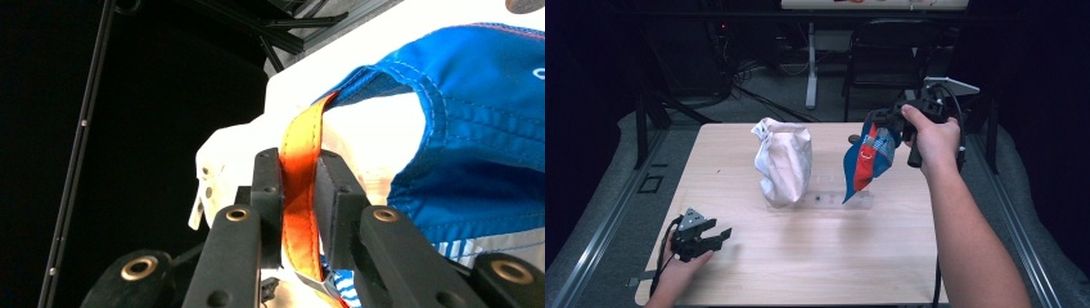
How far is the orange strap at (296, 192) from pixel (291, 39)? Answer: 63.6 inches
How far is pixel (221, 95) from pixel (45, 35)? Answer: 27.2 inches
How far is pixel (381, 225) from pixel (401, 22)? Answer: 18.7 inches
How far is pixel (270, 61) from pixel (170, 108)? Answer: 25.5 inches
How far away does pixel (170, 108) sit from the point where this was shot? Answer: 47.9 inches
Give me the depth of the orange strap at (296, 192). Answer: 4.5 inches
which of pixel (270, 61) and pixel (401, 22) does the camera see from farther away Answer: pixel (270, 61)
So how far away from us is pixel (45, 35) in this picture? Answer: 37.0 inches
